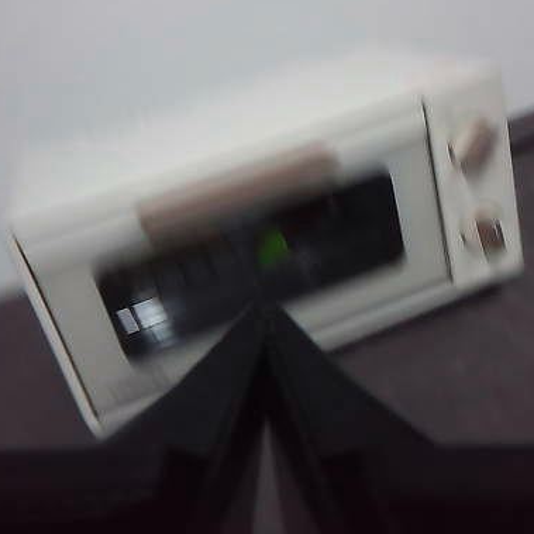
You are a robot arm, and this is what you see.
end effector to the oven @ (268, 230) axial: 317 mm
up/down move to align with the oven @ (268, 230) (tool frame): down 113 mm
